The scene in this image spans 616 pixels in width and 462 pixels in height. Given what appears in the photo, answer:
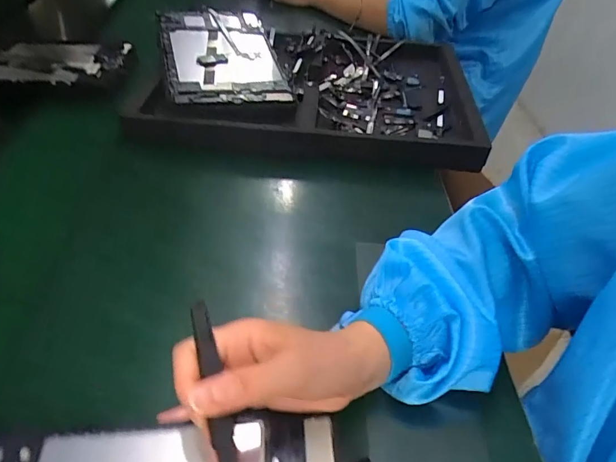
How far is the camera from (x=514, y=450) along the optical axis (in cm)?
30.3

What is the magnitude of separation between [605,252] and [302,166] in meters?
0.341

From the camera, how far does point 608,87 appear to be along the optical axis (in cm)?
104.2

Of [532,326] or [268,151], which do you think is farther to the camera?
[268,151]

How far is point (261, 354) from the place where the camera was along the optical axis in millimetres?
256

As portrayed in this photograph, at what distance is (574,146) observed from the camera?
31.2cm

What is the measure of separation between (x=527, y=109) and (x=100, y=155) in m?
0.890

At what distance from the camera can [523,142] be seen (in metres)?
1.052

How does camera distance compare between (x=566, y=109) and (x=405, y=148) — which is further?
(x=566, y=109)

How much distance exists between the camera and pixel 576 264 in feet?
0.920

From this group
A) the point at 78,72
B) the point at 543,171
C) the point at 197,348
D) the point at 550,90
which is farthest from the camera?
the point at 550,90

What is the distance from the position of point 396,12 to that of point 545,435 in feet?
2.332

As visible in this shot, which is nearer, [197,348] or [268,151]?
[197,348]

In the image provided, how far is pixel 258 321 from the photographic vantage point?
0.271 meters

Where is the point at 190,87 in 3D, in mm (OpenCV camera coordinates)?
(-144, -174, 544)

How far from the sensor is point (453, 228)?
353 millimetres

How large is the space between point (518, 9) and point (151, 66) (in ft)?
2.143

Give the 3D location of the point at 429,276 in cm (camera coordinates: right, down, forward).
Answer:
(8.4, 3.2, 30.1)

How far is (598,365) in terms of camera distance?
0.252 metres

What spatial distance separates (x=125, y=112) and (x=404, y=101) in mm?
364

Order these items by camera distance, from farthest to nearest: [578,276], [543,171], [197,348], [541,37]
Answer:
[541,37] → [543,171] → [578,276] → [197,348]

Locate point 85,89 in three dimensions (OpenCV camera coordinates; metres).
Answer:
(-0.301, -0.190, 0.606)

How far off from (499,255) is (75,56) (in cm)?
68.0
